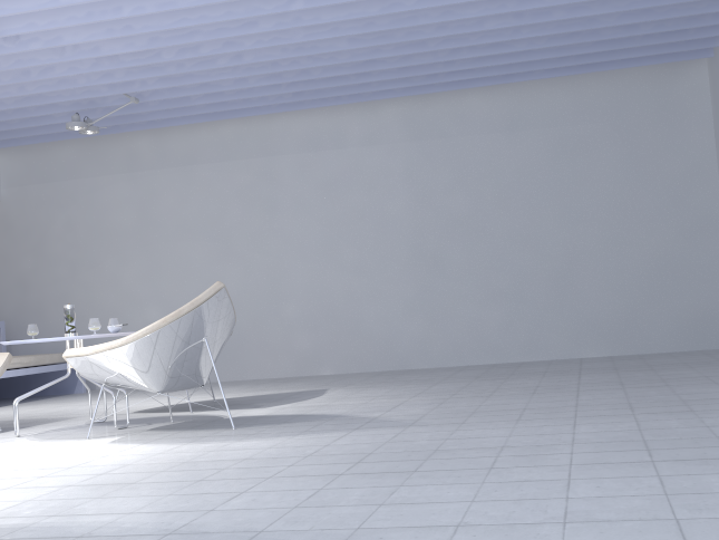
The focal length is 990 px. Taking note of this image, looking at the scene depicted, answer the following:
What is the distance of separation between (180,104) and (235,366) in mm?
2606

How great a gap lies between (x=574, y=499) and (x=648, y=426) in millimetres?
1425

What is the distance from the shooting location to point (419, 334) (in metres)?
9.18

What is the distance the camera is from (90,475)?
3741mm

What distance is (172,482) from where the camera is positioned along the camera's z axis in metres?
3.42

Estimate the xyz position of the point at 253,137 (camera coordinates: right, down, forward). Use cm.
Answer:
(-103, -129, 961)

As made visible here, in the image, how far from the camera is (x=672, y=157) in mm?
8721

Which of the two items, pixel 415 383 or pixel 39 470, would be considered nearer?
pixel 39 470

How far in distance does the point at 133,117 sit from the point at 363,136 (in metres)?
2.15

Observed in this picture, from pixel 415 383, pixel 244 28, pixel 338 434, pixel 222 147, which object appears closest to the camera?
pixel 338 434

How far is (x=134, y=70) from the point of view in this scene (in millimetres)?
7513

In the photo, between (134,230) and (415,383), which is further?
(134,230)

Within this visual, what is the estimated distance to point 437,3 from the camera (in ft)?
20.6

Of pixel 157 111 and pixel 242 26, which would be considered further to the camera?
pixel 157 111

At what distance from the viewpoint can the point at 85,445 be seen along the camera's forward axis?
481 centimetres

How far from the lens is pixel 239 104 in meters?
8.80

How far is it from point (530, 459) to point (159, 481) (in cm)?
128

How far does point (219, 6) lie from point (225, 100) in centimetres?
225

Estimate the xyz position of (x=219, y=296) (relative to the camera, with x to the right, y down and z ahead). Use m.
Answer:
(-0.72, 0.13, 5.08)

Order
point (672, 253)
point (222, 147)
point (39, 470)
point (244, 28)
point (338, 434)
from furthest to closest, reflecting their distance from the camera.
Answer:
point (222, 147) > point (672, 253) > point (244, 28) > point (338, 434) > point (39, 470)

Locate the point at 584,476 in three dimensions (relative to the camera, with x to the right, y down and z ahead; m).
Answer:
(0.66, 0.60, 2.91)

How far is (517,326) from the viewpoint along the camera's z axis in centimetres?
898

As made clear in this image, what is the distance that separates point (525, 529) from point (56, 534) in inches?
49.3
